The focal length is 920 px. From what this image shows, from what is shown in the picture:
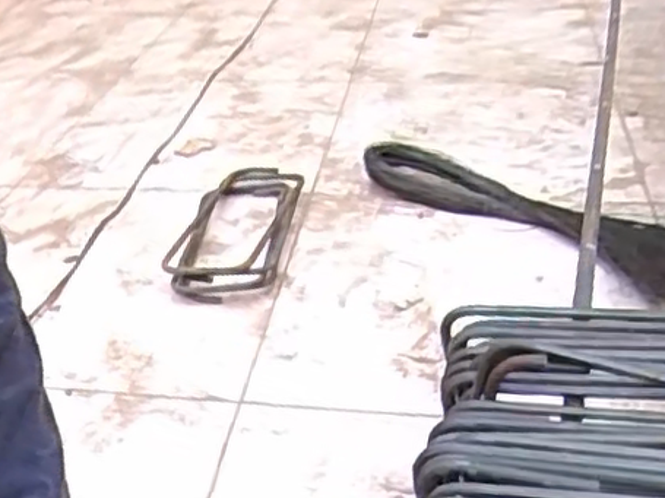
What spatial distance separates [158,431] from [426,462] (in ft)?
1.186

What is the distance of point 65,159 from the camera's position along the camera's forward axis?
1.290 meters

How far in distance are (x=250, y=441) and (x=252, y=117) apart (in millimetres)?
735

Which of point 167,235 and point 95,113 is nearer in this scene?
point 167,235

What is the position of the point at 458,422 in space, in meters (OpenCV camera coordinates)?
(0.068, 0.095, 0.506)

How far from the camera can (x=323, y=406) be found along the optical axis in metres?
0.804

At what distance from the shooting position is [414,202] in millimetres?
1130

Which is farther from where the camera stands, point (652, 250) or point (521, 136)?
point (521, 136)

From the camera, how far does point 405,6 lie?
1.900 m

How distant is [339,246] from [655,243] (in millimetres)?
336

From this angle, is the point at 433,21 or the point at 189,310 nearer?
the point at 189,310

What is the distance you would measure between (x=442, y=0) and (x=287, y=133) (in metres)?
0.753

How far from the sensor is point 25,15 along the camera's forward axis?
209.1cm

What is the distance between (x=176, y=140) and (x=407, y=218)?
39.9 cm

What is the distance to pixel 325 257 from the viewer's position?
102.5 cm

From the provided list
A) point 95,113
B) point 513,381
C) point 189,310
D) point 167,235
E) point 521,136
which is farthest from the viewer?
point 95,113

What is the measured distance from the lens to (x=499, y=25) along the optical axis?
1.764m

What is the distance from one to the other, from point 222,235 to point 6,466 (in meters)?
0.808

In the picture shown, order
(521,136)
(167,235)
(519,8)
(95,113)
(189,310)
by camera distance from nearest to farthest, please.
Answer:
(189,310)
(167,235)
(521,136)
(95,113)
(519,8)

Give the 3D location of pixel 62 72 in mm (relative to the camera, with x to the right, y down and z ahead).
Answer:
(-494, -324, 1649)

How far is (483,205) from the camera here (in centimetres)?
111.2

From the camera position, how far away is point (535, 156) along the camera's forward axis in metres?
1.217

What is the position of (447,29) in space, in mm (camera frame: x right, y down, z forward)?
(218, -416, 1755)
